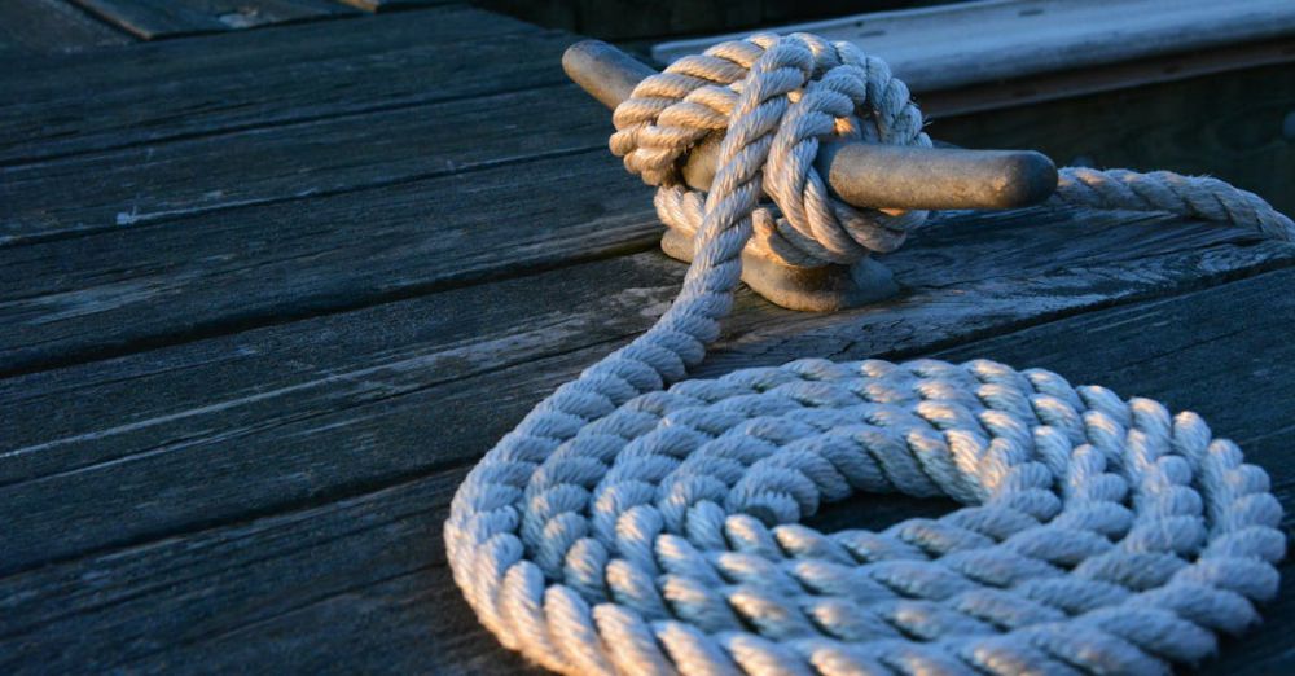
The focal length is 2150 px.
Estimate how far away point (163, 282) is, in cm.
118.2
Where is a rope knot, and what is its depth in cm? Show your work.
Location: (773, 140)
Endpoints: (618, 109), (929, 145)
Span in pixels = sqrt((929 - 618)^2 + (145 - 109)^2) = 313 px
Physical span: about 15.0 cm
Depth = focal length * physical span / span in pixels = 2150 * 15.0 / 313 = 103.0 cm
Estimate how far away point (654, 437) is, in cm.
90.5
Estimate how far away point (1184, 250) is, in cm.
113.9
